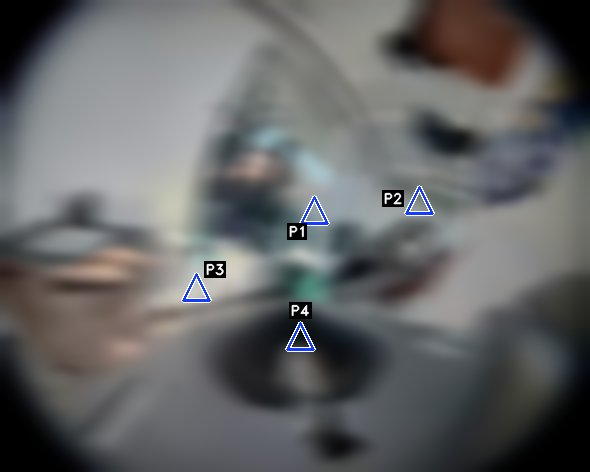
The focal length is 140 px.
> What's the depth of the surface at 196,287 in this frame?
Roughly 0.94m
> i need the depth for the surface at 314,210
Roughly 2.27m
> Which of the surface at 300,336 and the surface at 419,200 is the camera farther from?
The surface at 419,200
